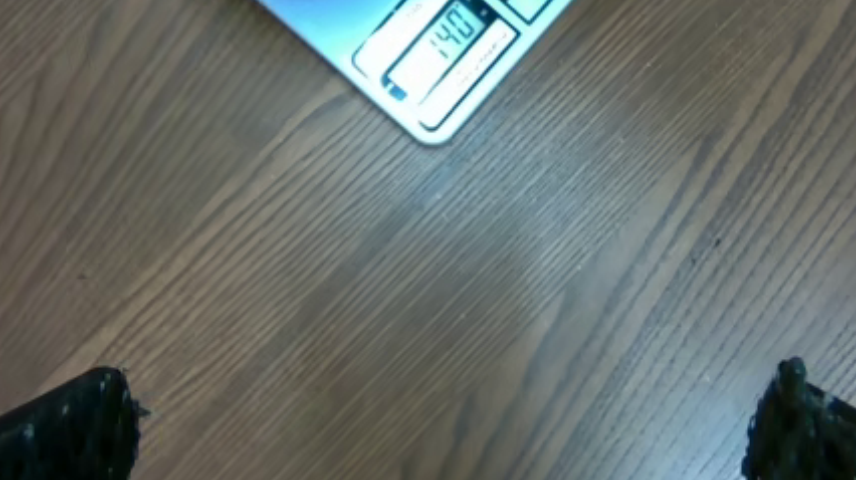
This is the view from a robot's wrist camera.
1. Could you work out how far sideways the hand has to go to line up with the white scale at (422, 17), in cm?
left by 1.6 cm
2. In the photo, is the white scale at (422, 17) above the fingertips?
yes
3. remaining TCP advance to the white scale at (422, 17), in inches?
10.0 in
